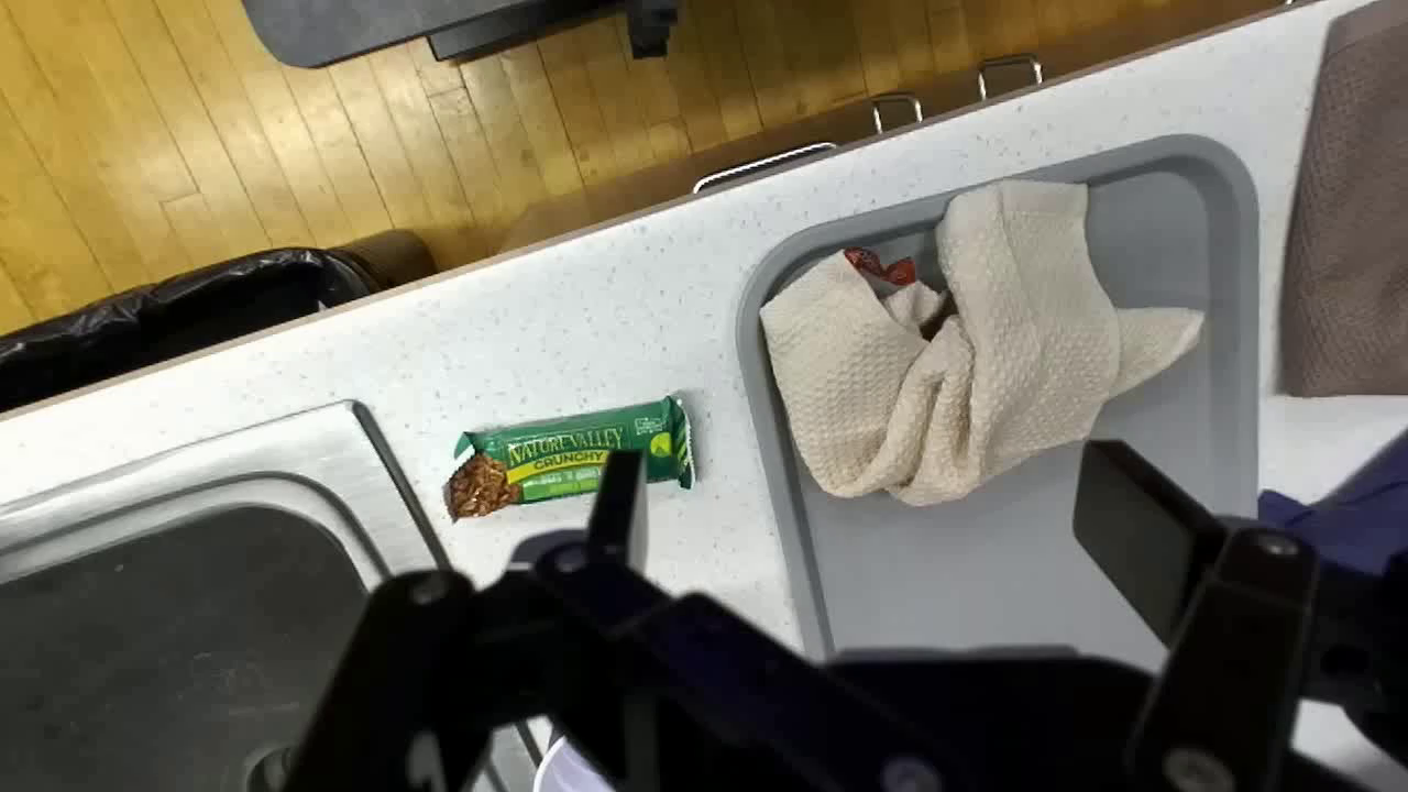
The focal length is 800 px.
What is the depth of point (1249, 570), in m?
0.101
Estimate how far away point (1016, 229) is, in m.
0.414
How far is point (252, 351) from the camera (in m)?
0.408
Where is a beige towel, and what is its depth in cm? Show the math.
Pixel: (921, 414)
Edges: (791, 426), (1096, 279)
Apparent size = sqrt((1096 - 791)^2 + (426 - 279)^2) = 339 px
True size ≈ 18.1 cm
Depth = focal length * true size / apparent size = 800 * 18.1 / 339 = 42.7 cm
